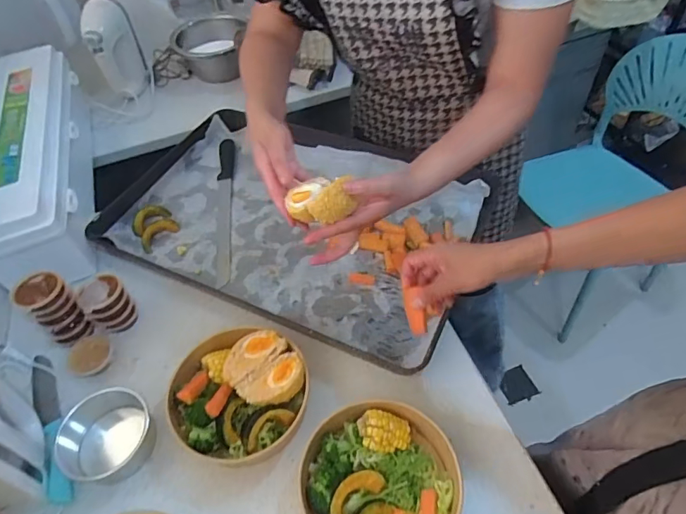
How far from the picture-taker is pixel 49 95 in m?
0.887

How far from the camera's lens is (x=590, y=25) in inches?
46.10

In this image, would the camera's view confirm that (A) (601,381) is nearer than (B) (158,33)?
No

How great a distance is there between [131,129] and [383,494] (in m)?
0.913

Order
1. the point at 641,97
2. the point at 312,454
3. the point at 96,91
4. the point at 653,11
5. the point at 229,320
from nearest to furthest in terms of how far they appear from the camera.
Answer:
1. the point at 312,454
2. the point at 229,320
3. the point at 96,91
4. the point at 653,11
5. the point at 641,97

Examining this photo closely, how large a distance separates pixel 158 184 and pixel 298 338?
448mm

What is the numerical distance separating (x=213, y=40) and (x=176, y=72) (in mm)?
125

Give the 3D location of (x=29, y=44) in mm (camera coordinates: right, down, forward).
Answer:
(-614, -418, 925)

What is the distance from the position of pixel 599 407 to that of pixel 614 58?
1.064 metres

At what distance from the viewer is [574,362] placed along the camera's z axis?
1.515m

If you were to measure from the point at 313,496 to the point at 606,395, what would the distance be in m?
1.317

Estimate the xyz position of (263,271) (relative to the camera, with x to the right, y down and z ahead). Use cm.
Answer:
(-12.9, 2.3, 75.9)

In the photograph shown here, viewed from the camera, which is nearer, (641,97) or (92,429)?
(92,429)

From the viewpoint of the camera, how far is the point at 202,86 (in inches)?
43.92

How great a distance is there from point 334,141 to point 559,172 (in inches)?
35.37

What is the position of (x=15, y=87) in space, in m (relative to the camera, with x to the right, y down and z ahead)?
(-0.607, -0.315, 0.875)

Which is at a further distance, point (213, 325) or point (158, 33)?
point (158, 33)

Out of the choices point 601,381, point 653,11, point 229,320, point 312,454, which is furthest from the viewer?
point 601,381

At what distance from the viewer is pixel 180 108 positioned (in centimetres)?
109.0

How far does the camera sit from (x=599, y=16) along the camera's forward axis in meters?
1.147

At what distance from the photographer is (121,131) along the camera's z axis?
3.377 ft

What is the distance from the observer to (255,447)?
1.780 feet

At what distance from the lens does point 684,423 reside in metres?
0.414
